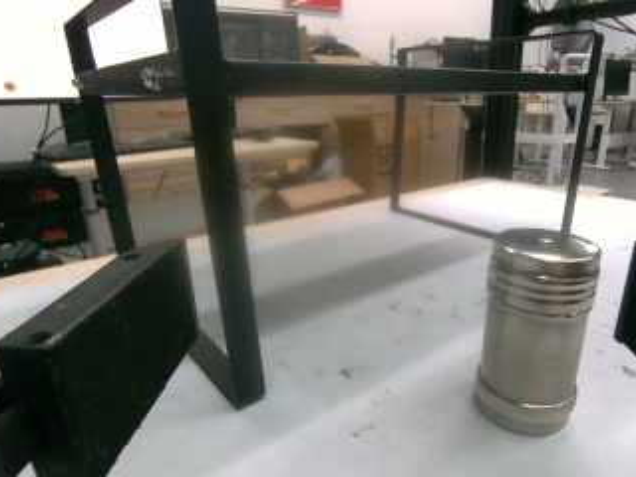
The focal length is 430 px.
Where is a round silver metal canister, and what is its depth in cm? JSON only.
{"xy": [545, 261], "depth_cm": 15.5}
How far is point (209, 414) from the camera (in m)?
0.193
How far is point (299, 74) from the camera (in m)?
0.179
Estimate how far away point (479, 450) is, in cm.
17.3
